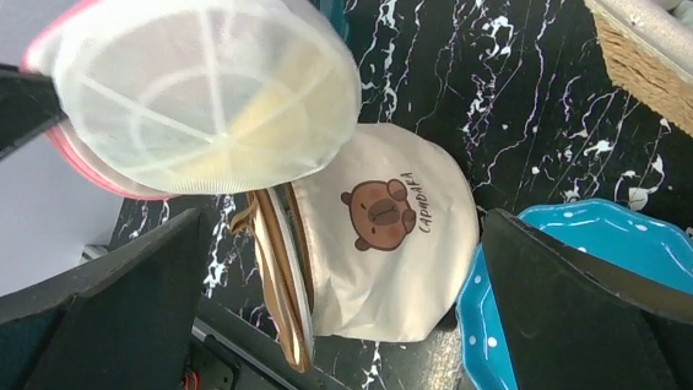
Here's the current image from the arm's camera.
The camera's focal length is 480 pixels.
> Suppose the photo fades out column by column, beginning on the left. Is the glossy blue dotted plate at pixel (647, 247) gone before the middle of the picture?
no
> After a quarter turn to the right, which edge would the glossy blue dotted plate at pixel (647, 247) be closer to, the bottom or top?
bottom
